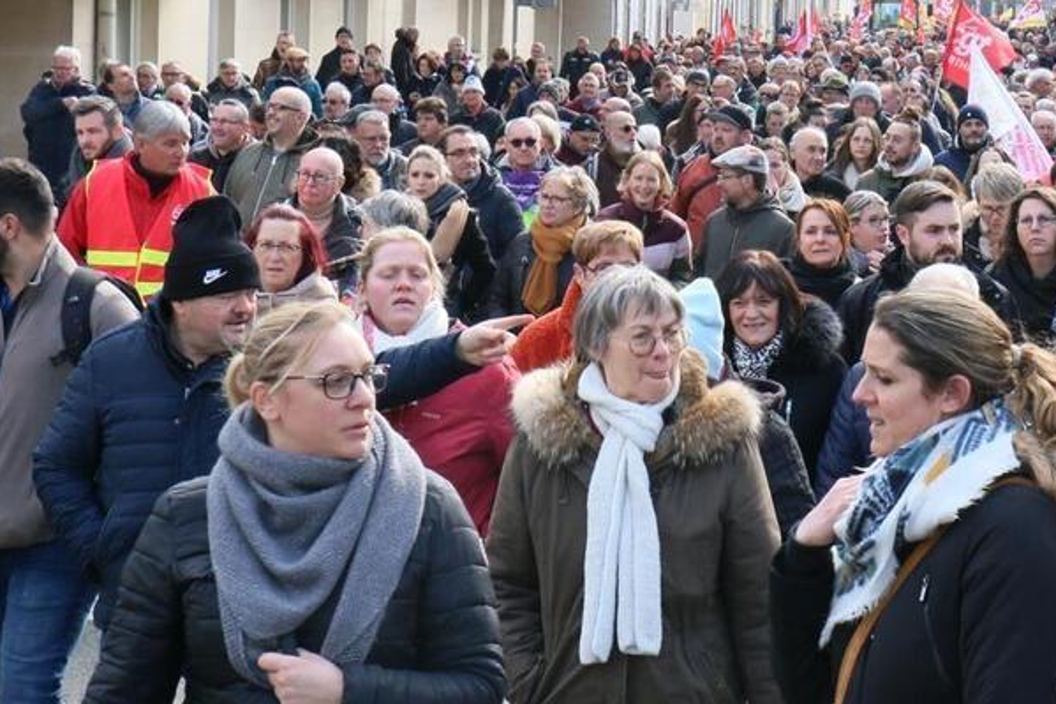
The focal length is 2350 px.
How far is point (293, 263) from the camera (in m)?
7.223
